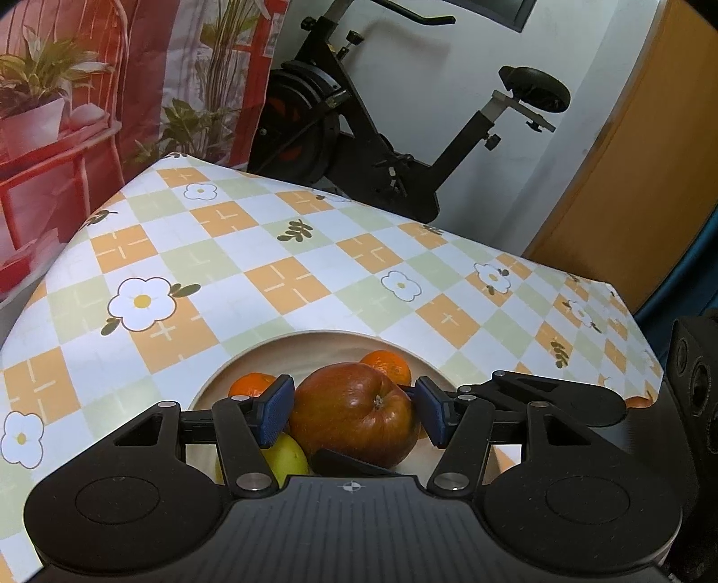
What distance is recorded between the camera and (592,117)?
816mm

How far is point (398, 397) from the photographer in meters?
0.146

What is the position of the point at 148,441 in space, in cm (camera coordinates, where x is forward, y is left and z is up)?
(7.6, 5.8, -3.9)

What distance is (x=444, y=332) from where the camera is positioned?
0.298 meters

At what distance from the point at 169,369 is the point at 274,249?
15.3 centimetres

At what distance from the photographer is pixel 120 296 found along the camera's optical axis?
0.691 ft

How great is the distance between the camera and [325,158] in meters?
1.036

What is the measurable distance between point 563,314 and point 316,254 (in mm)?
348

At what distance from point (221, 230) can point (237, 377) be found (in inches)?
6.77

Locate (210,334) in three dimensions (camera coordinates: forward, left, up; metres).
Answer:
(0.219, 0.098, -0.022)

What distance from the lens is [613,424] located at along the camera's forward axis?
117mm

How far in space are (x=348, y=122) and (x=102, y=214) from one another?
84.9 cm

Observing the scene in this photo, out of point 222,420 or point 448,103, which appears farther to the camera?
point 448,103

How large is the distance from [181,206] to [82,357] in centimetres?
19.3

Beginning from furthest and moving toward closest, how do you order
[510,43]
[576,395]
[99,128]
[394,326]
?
[510,43]
[99,128]
[394,326]
[576,395]

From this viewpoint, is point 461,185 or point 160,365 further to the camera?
point 461,185

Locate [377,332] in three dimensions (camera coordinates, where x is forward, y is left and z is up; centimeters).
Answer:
(27.3, -2.0, -2.4)

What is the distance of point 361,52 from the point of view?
1.010m

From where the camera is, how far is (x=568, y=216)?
0.558 m

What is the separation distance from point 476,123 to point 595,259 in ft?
1.599

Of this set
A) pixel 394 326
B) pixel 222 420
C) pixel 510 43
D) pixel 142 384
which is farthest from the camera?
pixel 510 43

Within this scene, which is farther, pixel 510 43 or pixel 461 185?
pixel 461 185

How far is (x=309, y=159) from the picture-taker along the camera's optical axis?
1.043 metres
